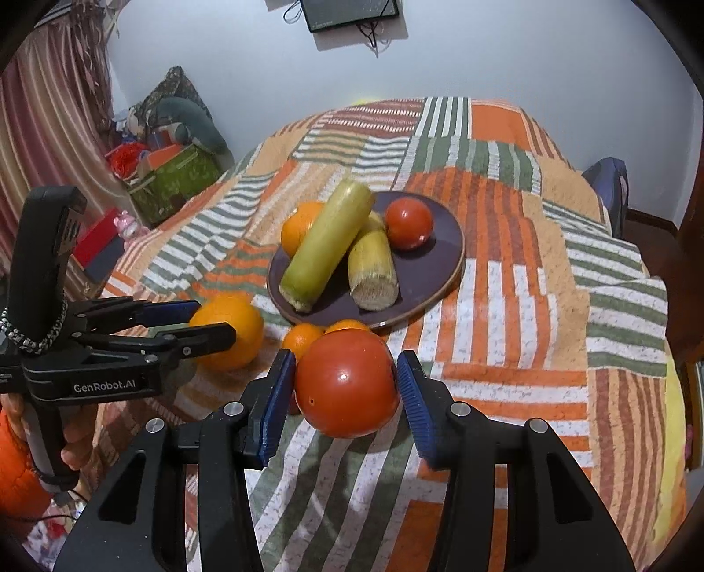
Q: Which object, the surface at [204, 317] or the surface at [459, 215], has more distance to the camera?
A: It would be the surface at [459, 215].
Q: What depth does the camera see the surface at [217, 258] at (centimetres)?
A: Somewhere near 34.7 cm.
Q: In this picture, how far from the camera is the surface at [276, 334] (centimetres)?
A: Roughly 22.7 cm from the viewpoint.
Q: For this image, is the camera closer to the surface at [393, 350] or not, when compared with the surface at [466, 108]? (Y/N)
A: Y
Q: What is the direct line distance between the surface at [466, 108] and the surface at [423, 186] (centimetres)?
A: They're about 33.0 cm apart.
Q: i need the depth for the surface at [423, 186]
[centimetres]
A: About 31.7 cm from the camera.
